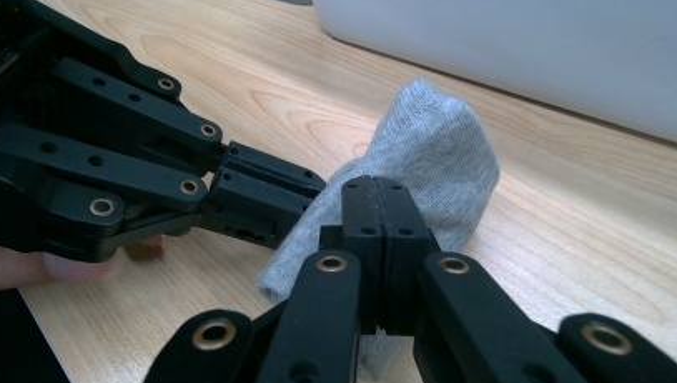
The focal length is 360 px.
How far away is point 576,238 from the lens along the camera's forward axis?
0.419ft

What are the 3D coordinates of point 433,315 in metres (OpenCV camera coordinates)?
(0.018, 0.023, 0.068)

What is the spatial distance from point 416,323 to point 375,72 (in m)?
0.157

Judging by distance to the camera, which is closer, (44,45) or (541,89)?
(44,45)

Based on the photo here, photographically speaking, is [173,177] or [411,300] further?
[173,177]

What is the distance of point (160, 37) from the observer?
0.857ft

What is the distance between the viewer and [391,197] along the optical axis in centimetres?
8.5

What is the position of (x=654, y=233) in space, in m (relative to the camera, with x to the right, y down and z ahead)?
(0.111, 0.015, 0.125)

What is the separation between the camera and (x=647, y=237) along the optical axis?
4.89 inches

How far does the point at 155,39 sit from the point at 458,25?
213 millimetres

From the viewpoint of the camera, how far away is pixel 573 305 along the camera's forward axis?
0.114 m

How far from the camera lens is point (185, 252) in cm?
14.7

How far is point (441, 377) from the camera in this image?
6.4 cm

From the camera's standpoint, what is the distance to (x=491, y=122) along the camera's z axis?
167 millimetres

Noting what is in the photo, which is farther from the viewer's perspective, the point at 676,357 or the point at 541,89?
the point at 541,89

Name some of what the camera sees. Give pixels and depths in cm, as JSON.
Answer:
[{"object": "cloth", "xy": [438, 152], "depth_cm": 9.2}]

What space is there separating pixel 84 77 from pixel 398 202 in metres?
0.088

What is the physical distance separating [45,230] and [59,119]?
3.2 centimetres
